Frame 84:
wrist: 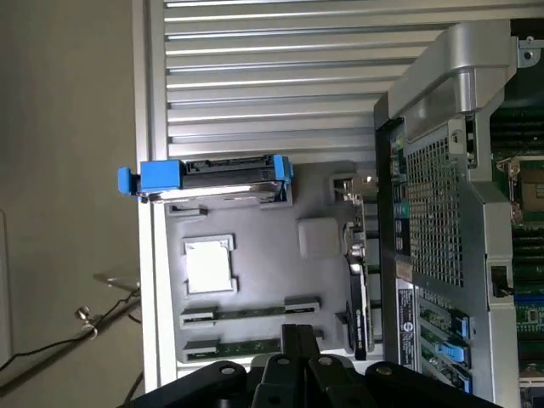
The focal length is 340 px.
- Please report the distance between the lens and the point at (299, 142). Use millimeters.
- 384 millimeters
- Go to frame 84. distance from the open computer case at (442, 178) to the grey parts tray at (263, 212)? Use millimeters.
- 184 millimeters
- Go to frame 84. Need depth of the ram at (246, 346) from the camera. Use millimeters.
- 356 millimeters
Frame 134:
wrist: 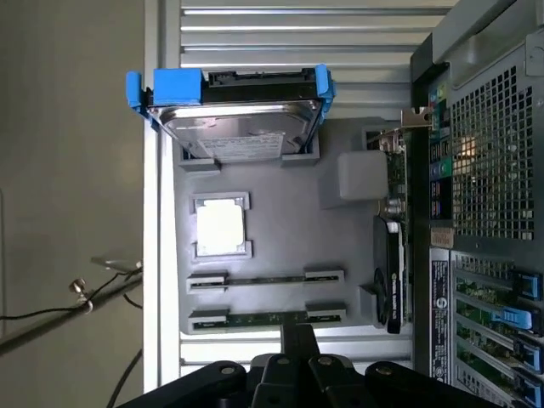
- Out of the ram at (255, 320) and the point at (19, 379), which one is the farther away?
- The point at (19, 379)
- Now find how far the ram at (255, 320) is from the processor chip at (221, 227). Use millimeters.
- 93 millimeters
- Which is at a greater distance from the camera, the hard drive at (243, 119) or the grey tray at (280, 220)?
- The grey tray
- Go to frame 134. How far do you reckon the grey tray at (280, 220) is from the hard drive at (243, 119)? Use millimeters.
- 149 millimeters
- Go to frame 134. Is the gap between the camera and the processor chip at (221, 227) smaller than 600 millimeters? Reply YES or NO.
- YES
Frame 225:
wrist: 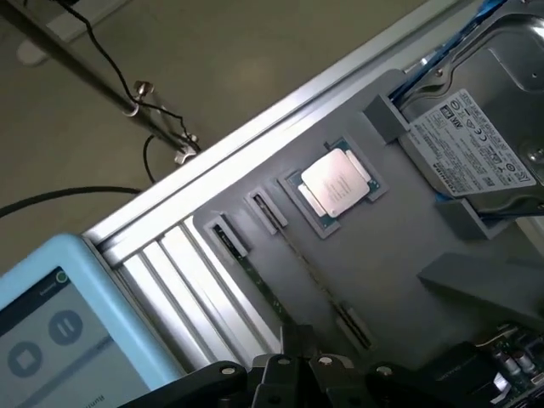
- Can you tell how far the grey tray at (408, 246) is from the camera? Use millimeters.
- 263 millimeters
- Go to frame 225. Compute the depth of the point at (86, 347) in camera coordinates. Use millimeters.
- 228 millimeters
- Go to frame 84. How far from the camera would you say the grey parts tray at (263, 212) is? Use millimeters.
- 373 millimeters
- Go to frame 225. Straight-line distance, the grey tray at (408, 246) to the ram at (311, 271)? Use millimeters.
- 79 millimeters
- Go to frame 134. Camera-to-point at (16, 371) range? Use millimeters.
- 1158 millimeters
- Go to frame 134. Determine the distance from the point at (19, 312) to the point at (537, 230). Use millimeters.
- 1487 millimeters
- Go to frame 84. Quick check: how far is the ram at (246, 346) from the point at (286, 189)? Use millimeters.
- 173 millimeters
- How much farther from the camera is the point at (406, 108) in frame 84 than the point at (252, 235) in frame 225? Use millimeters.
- 39 millimeters
